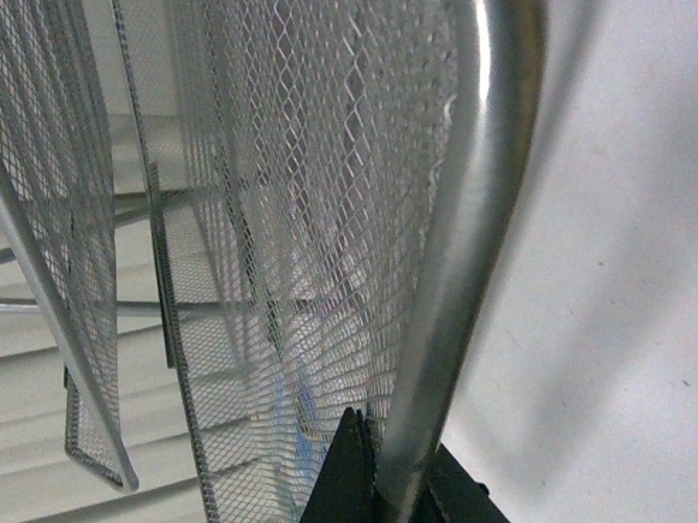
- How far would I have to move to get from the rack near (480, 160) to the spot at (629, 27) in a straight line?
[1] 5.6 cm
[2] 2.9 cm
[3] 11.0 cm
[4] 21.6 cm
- 3
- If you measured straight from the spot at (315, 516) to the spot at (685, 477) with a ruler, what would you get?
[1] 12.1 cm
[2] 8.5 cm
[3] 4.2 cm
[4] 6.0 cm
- 1
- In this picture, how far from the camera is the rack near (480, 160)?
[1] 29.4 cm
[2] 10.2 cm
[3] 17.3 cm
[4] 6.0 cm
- 4
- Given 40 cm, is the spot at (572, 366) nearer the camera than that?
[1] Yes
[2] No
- 1
